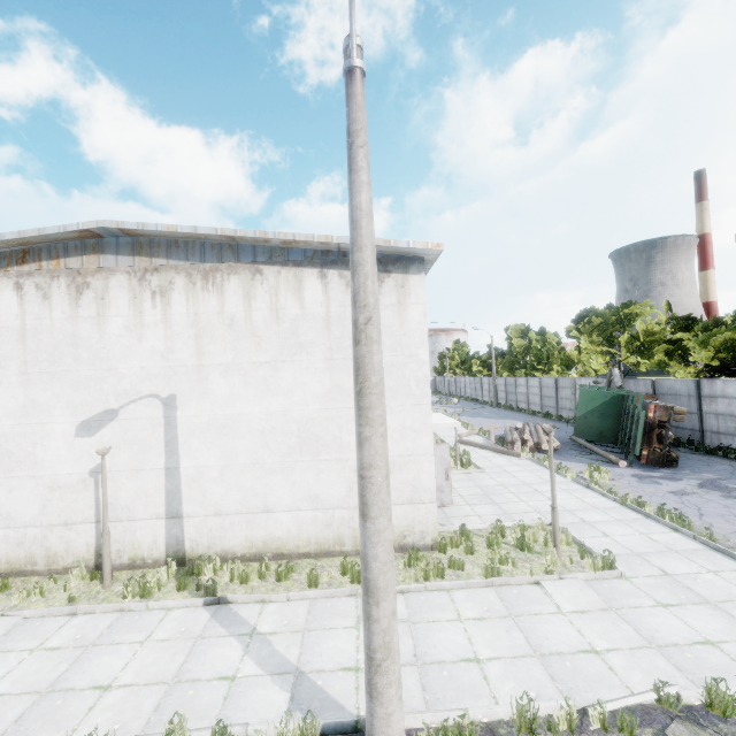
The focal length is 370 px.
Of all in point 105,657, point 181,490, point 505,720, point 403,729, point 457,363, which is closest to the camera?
point 403,729

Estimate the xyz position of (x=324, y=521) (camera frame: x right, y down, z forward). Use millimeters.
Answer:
(-1153, 4103, 9836)

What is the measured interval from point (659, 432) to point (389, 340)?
1462 centimetres

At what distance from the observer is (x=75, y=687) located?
5.95 meters

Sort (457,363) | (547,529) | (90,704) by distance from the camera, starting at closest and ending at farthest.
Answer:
(90,704)
(547,529)
(457,363)

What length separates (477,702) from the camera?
210 inches

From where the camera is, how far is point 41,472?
31.6ft

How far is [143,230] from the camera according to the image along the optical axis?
9336 millimetres

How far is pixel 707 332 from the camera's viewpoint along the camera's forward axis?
21016 millimetres

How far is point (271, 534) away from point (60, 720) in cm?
488

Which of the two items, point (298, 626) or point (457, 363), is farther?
point (457, 363)

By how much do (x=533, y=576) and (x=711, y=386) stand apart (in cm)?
1864

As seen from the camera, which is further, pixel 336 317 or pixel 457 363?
pixel 457 363

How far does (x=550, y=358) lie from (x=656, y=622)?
3718 centimetres

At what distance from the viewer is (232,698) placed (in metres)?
5.55

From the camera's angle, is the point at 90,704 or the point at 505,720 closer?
the point at 505,720

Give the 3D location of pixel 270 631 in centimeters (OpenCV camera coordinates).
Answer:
(-186, 504, 703)

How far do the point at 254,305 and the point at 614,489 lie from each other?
14606 millimetres

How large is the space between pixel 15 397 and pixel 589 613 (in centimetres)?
1432

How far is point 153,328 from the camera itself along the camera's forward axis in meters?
9.80

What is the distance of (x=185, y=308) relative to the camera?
984cm

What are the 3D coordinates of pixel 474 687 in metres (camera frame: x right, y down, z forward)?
(1.62, 4.85, 5.59)

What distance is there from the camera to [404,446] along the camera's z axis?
32.6 feet
